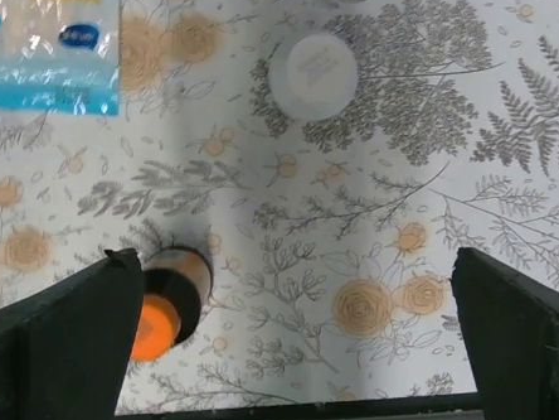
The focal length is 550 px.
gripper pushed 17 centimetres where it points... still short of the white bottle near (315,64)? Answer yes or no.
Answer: No.
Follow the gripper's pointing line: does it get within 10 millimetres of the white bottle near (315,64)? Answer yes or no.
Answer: No.
